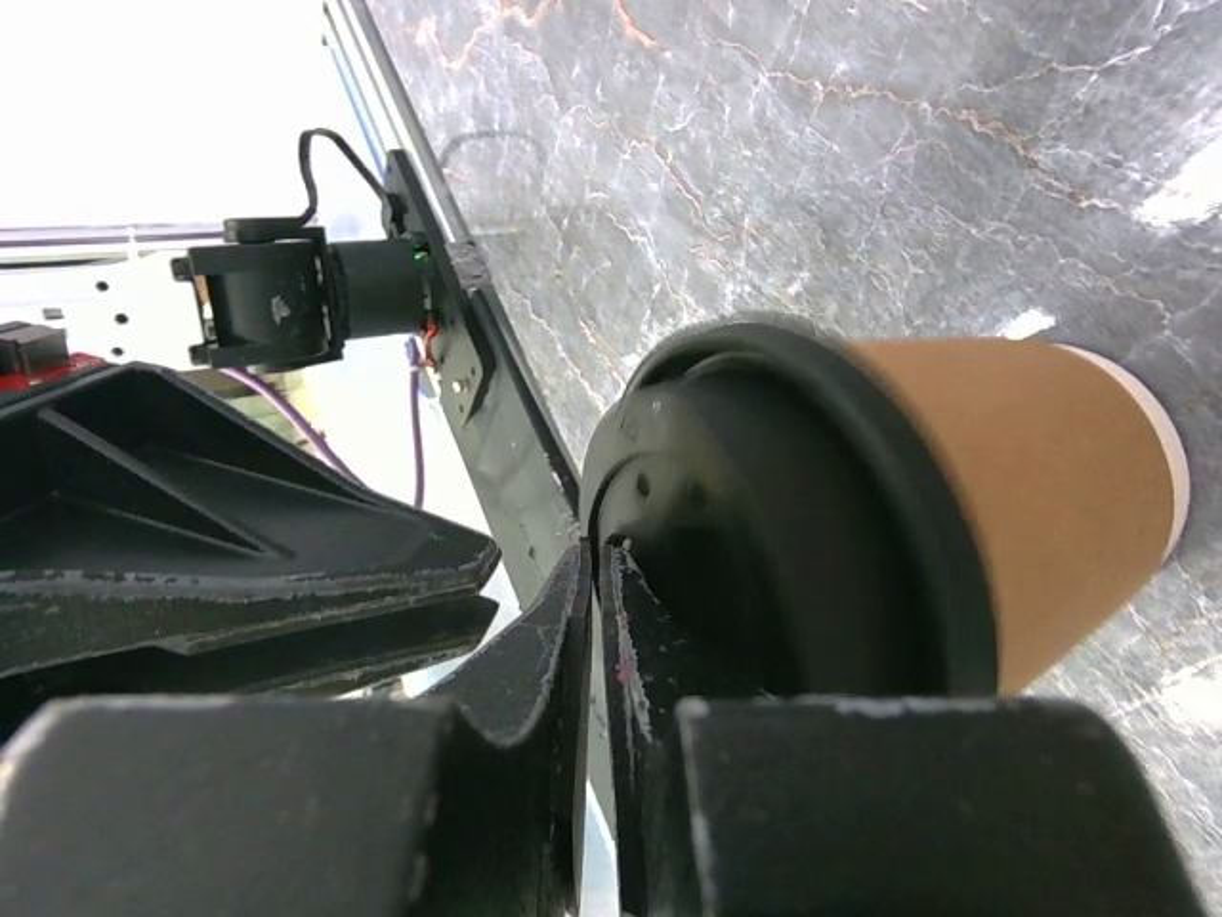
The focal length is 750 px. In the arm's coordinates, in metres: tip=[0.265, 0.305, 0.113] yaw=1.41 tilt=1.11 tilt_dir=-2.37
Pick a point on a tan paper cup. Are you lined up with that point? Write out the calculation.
Tan paper cup: at (1072, 430)
Spot straight below the gripper: (598, 564)
Gap right in the image ≈ 0.057 m
Gap up in the image ≈ 0.031 m
Image right, in the arm's axes = (cos(yaw), sin(yaw)) = (cos(1.41), sin(1.41)) = (0.160, 0.987)
Image up, in the arm's axes = (-sin(yaw), cos(yaw)) = (-0.987, 0.160)
Move = gap right × image right + gap up × image up = 0.057 × (0.160, 0.987) + 0.031 × (-0.987, 0.160) = (-0.021, 0.061) m
Goal = tip + move = (0.265, 0.305) + (-0.021, 0.061) = (0.244, 0.366) m
Length of the move = √((-0.021)² + 0.061²) = 0.065 m
Lined up (within 0.02 m)? 0.065 ≥ 0.02, so no
